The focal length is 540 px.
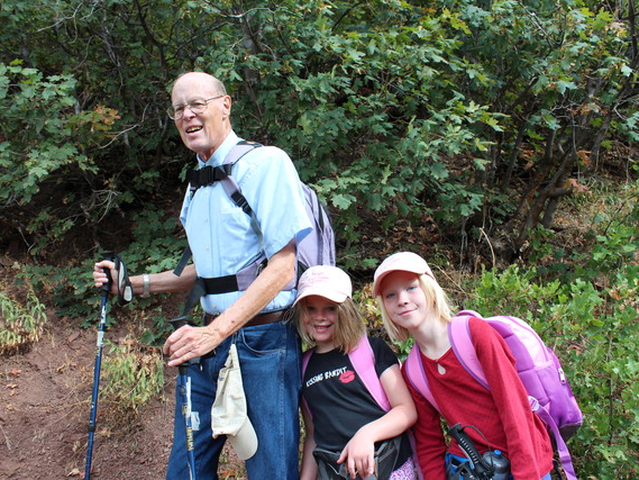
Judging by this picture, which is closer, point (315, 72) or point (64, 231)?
point (315, 72)

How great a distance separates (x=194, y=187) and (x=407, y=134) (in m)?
2.46

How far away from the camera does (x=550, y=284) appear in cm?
327

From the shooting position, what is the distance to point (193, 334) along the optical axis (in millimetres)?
1992

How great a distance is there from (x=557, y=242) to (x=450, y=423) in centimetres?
419

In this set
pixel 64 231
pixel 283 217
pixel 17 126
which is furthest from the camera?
pixel 64 231

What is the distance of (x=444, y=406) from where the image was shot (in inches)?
90.2

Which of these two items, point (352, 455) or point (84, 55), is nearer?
point (352, 455)

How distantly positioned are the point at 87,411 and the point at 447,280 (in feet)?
10.9

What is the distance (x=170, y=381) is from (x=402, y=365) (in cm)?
286

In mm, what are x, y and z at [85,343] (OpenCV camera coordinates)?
(-2175, 963, 5063)

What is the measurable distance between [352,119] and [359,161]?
40cm

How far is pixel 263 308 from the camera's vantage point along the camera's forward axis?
2.12m

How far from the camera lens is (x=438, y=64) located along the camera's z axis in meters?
5.01

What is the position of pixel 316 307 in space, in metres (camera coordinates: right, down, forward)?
(-0.01, 0.29, 2.35)

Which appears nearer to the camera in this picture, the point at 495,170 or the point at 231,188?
the point at 231,188

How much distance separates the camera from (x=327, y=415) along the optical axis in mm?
2324

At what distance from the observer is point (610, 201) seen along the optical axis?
617 cm

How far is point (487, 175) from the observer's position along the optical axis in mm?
5563

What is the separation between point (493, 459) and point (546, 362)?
460 millimetres

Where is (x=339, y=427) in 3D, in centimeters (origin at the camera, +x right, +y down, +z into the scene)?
(9, 80, 229)

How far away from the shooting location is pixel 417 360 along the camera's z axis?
2418 millimetres

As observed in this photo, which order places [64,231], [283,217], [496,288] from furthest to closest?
[64,231] > [496,288] > [283,217]
